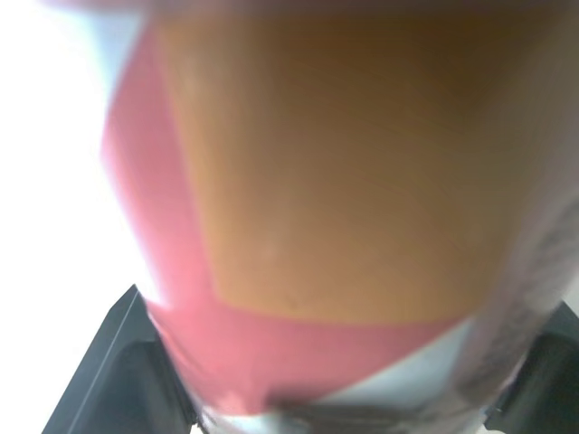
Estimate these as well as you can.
Depth to the spot at pixel 207,14, please.
(A) 84 mm
(B) 41 mm
B
How far is the spot at pixel 144,342 from where the picture was taken?
(A) 357 mm
(B) 201 mm
(C) 64 mm
(D) 114 mm
C
Estimate how far from the lens the spot at pixel 487,159 is.
(A) 42 mm
(B) 83 mm
(C) 22 mm
(D) 161 mm
A
depth of the spot at pixel 89,51
(A) 35 mm
(B) 62 mm
(C) 109 mm
(D) 193 mm
B
Distance between the spot at pixel 261,289 and the spot at pixel 463,242 please
(A) 28 mm
(B) 60 mm
A
Less than 80 mm from the camera: is that where the spot at pixel 463,242 is?
(A) Yes
(B) No
A
what is distance of the spot at pixel 261,289 to the camera
(A) 28 mm
(B) 15 mm
(C) 51 mm
C
What is the distance between the spot at pixel 89,51 and the spot at pixel 487,159, measured point to point?
(A) 117 mm
(B) 66 mm
B
